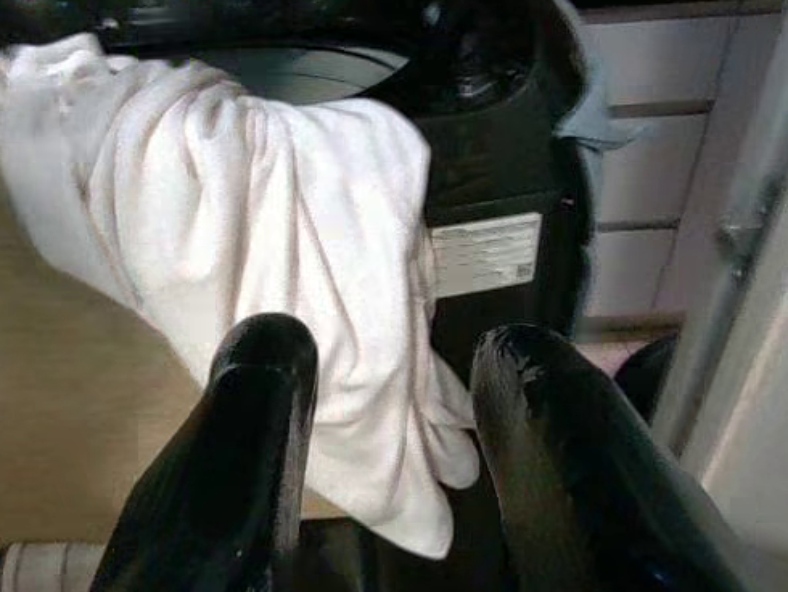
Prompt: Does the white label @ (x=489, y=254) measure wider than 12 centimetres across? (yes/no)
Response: No

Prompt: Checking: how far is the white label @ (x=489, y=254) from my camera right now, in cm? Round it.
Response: 37 centimetres

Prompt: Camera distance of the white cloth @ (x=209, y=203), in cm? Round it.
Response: 31 centimetres

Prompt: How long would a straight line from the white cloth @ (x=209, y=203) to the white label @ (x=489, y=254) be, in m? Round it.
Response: 0.16 metres

